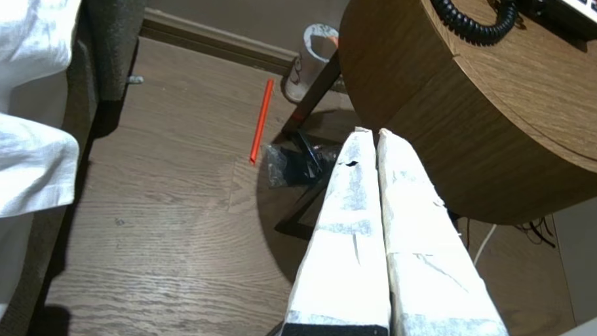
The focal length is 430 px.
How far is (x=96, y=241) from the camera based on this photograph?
78.7 cm

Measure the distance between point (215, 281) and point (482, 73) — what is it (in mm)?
641

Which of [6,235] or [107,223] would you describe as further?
[107,223]

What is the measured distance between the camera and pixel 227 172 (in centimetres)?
92.0

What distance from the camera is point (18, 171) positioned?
283mm

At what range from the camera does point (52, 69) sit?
12.57 inches

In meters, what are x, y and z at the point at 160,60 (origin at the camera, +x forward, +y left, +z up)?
(0.971, 0.301, 0.239)

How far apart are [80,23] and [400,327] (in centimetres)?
56.4

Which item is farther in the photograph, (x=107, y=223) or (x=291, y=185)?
(x=291, y=185)

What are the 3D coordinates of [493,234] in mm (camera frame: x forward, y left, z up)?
(1075, -512, -173)

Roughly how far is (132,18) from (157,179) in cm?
31.2

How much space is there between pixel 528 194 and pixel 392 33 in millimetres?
214

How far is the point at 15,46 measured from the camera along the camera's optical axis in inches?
11.17

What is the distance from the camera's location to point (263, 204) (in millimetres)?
922

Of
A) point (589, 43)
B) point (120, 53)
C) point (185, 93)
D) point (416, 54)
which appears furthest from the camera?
point (185, 93)

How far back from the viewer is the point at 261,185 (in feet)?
3.075

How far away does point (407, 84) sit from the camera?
1.368 ft
